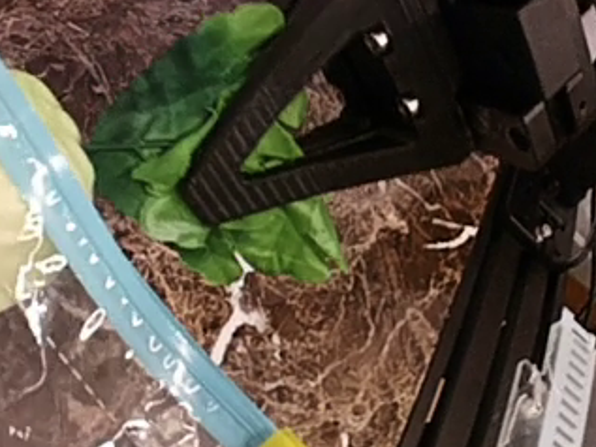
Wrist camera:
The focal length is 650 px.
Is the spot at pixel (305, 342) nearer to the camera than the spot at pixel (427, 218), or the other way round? the spot at pixel (305, 342)
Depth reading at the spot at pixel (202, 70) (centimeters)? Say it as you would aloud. sixteen centimetres
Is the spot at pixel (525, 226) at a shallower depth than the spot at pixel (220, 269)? no
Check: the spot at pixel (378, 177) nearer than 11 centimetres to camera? no
